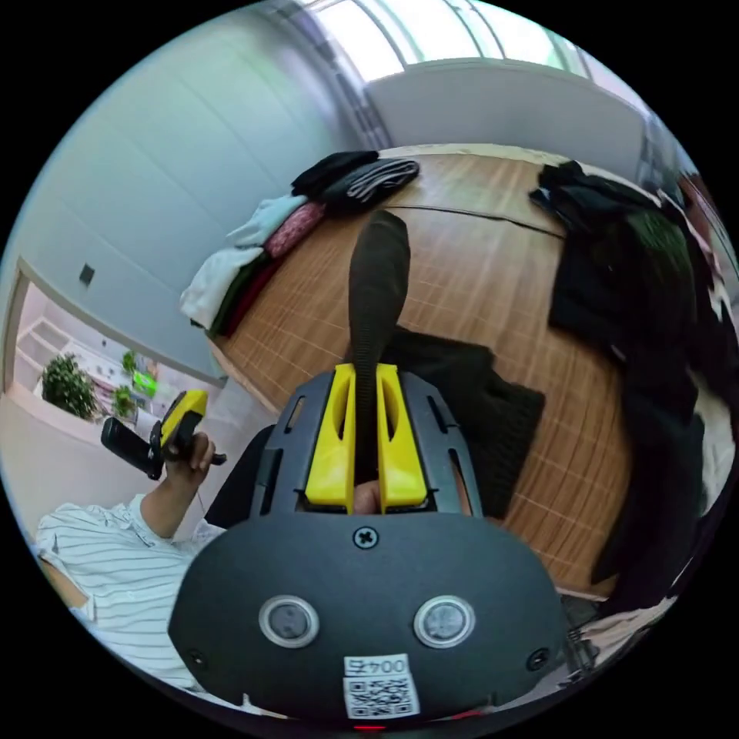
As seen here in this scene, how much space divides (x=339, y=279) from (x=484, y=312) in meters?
0.459

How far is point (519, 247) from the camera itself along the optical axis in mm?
454

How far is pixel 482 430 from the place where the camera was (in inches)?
11.72

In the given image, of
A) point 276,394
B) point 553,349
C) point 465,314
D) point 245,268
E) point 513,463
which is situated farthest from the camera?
point 245,268

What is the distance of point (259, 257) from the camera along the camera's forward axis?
30.48 inches

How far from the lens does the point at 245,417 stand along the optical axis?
1.557 m

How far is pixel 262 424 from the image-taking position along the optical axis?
1.448 m

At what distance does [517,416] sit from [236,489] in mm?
636

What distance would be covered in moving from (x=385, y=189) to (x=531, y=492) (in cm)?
111.0

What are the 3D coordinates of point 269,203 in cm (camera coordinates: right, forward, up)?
(-54.2, 83.8, 90.3)

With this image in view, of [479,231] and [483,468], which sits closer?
[483,468]

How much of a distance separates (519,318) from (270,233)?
3.265ft

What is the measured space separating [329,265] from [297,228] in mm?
362

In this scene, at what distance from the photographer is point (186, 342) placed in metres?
1.395

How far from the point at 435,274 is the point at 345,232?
0.489 m

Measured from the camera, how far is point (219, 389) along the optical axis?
1.840 meters

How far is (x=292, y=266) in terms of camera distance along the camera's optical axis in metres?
0.824

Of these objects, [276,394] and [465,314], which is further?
[276,394]

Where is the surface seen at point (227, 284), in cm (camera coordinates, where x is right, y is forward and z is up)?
(-59.4, 71.9, 37.4)

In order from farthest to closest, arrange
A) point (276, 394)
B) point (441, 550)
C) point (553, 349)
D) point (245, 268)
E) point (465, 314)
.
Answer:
point (245, 268) > point (276, 394) > point (465, 314) > point (553, 349) > point (441, 550)

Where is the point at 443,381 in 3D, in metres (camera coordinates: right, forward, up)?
(0.119, 0.349, -0.009)

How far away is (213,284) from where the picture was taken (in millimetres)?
714

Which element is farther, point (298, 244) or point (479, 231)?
point (298, 244)
